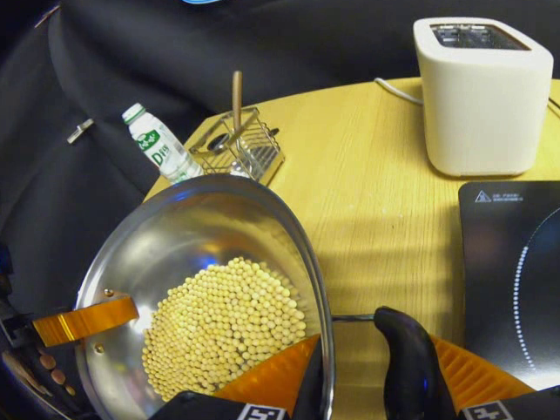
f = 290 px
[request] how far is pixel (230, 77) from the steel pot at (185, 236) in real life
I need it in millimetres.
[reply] approx. 643 millimetres
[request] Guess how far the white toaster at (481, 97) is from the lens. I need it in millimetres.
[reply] approx. 178 millimetres
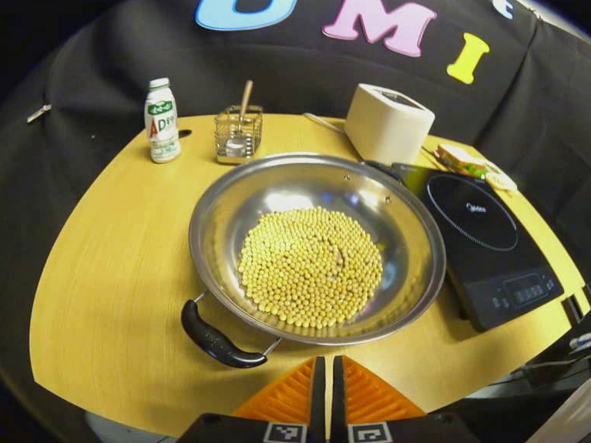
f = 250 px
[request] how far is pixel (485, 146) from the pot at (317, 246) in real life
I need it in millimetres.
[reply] approx. 1147 millimetres
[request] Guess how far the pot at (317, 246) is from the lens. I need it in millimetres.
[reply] approx. 289 millimetres
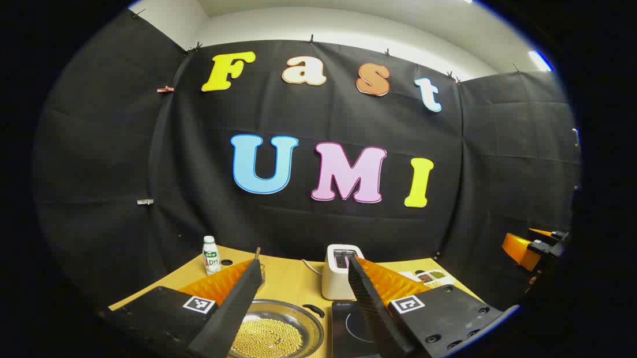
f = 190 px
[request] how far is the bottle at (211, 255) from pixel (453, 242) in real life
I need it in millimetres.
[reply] approx. 1352 millimetres
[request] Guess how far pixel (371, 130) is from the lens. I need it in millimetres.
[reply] approx. 915 millimetres
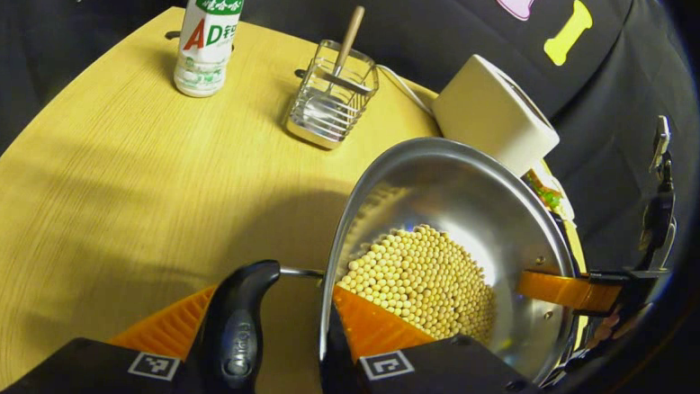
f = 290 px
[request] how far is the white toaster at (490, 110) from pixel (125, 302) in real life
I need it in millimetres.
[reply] approx. 523 millimetres
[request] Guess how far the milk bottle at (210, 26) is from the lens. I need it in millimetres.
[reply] approx. 203 millimetres
